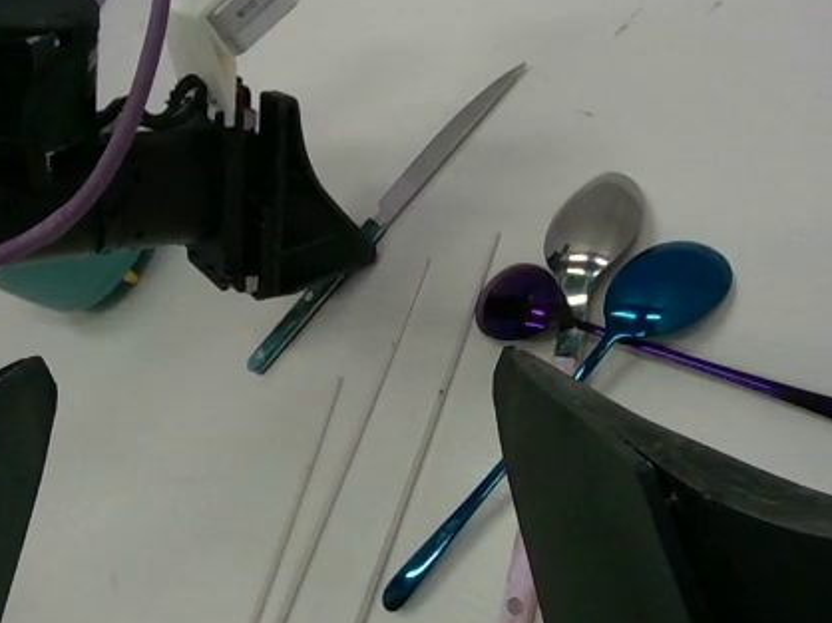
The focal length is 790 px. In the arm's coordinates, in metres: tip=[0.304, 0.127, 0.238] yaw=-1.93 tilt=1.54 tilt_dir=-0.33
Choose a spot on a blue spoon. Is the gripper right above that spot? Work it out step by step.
Blue spoon: pixel (669, 283)
Spot straight below the gripper: (661, 600)
Error right in the image ~ 0.041 m
Error up in the image ~ 0.113 m
Image right, in the arm's axes = (cos(yaw), sin(yaw)) = (cos(-1.93), sin(-1.93)) = (-0.352, -0.936)
Image up, in the arm's axes = (-sin(yaw), cos(yaw)) = (0.936, -0.352)
Move = error right * image right + error up * image up = 0.041 * (-0.352, -0.936) + 0.113 * (0.936, -0.352) = (0.091, -0.078) m
Goal = tip + move = (0.304, 0.127) + (0.091, -0.078) = (0.395, 0.049) m
Distance to move = sqrt(0.091**2 + (-0.078)**2) = 0.120 m
Lined up (within 0.02 m)? 0.120 >= 0.02, so no
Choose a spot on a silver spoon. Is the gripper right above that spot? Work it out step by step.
Silver spoon: pixel (596, 227)
Spot straight below the gripper: (661, 600)
Error right in the image ~ 0.020 m (as if seen from straight overhead; perspective puts the point's pixel left of the landing spot)
Error up in the image ~ 0.153 m
Image right, in the arm's axes = (cos(yaw), sin(yaw)) = (cos(-1.93), sin(-1.93)) = (-0.352, -0.936)
Image up, in the arm's axes = (-sin(yaw), cos(yaw)) = (0.936, -0.352)
Move = error right * image right + error up * image up = 0.020 * (-0.352, -0.936) + 0.153 * (0.936, -0.352) = (0.136, -0.073) m
Goal = tip + move = (0.304, 0.127) + (0.136, -0.073) = (0.440, 0.054) m
Distance to move = sqrt(0.136**2 + (-0.073)**2) = 0.154 m
Lined up (within 0.02 m)? 0.154 >= 0.02, so no
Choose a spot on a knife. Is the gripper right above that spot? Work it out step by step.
Knife: pixel (444, 144)
Spot straight below the gripper: (661, 600)
Error right in the image ~ -0.047 m
Error up in the image ~ 0.254 m
Image right, in the arm's axes = (cos(yaw), sin(yaw)) = (cos(-1.93), sin(-1.93)) = (-0.352, -0.936)
Image up, in the arm's axes = (-sin(yaw), cos(yaw)) = (0.936, -0.352)
Move = error right * image right + error up * image up = -0.047 * (-0.352, -0.936) + 0.254 * (0.936, -0.352) = (0.254, -0.045) m
Goal = tip + move = (0.304, 0.127) + (0.254, -0.045) = (0.558, 0.082) m
Distance to move = sqrt(0.254**2 + (-0.045)**2) = 0.258 m
Lined up (within 0.02 m)? 0.258 >= 0.02, so no
